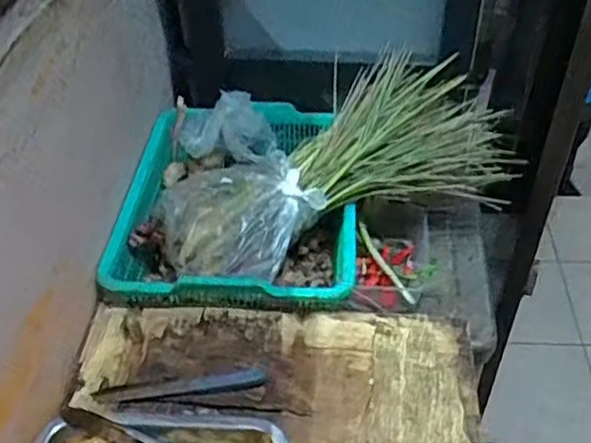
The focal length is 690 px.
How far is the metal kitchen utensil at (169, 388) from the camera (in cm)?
73.7
